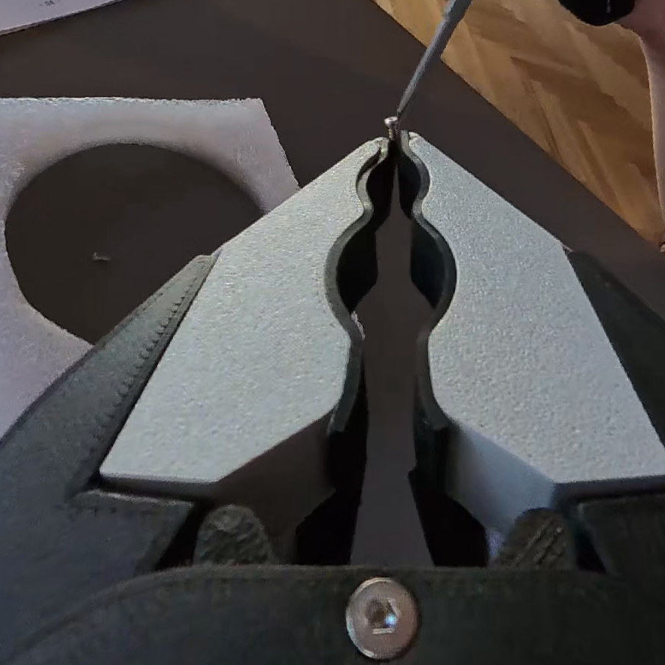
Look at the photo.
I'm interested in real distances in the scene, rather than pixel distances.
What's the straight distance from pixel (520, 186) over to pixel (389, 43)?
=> Roughly 11.9 centimeters.
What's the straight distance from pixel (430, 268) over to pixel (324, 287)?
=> Roughly 2.2 centimeters.
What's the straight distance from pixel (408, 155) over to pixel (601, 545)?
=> Roughly 7.9 centimeters.
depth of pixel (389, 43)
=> Roughly 33.7 centimeters.
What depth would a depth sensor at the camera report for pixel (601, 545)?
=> Roughly 6.2 centimeters.
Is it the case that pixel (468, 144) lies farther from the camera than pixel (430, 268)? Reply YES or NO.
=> YES.
